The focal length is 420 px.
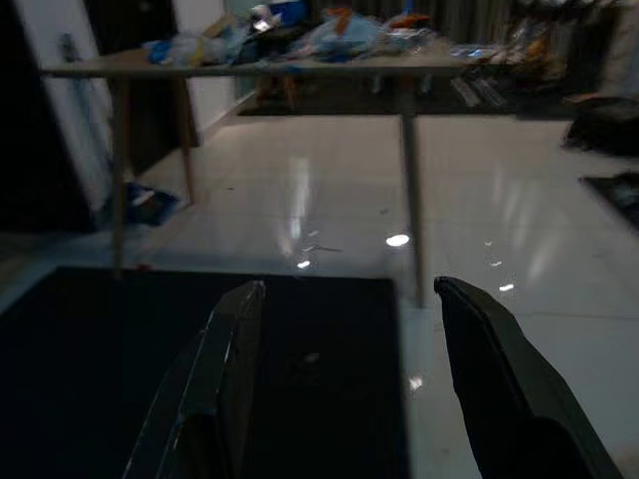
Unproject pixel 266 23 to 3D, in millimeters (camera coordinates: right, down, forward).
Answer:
(-165, -667, 1272)

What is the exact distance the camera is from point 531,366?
0.247 ft

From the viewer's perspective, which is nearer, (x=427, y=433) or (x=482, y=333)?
(x=482, y=333)

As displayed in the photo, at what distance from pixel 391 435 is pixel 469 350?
0.890 metres

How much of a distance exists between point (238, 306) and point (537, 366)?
60 mm

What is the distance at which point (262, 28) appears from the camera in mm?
1213

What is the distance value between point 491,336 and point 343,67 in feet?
3.205

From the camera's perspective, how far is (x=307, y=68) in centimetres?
97.8

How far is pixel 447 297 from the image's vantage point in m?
0.104

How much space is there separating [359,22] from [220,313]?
125.2 centimetres

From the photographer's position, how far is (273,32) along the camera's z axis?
1.087 metres

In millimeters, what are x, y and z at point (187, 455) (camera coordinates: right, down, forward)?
(-20, 33, 65)

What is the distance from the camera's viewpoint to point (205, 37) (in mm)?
1097

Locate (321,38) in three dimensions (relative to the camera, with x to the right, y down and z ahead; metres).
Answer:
(0.005, -0.564, 1.159)

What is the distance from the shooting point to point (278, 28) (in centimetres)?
115.0

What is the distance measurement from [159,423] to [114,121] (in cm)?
136.0

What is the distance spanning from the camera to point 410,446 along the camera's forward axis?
863 millimetres

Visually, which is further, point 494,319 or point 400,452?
point 400,452

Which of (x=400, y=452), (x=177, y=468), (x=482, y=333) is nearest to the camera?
(x=177, y=468)

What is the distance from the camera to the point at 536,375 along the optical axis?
74 millimetres

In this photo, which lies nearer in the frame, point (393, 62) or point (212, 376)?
point (212, 376)

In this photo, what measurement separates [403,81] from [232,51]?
1.501 ft

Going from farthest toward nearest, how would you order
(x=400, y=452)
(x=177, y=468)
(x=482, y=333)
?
(x=400, y=452) > (x=482, y=333) > (x=177, y=468)
